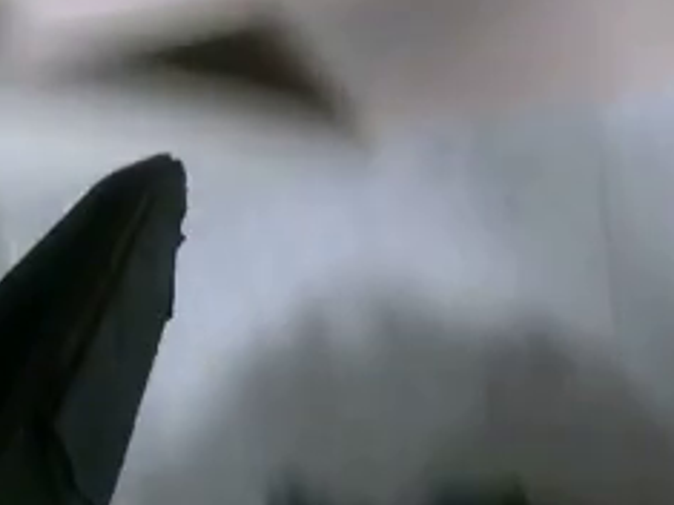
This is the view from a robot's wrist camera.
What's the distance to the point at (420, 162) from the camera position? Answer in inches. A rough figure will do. The scene depth at the point at (420, 162) is 29 inches.
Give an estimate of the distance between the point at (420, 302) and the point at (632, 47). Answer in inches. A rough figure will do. The distance from the point at (420, 302) to the point at (632, 47) is 11 inches.
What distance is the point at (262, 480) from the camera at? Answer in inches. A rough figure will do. The depth of the point at (262, 480) is 32 inches.
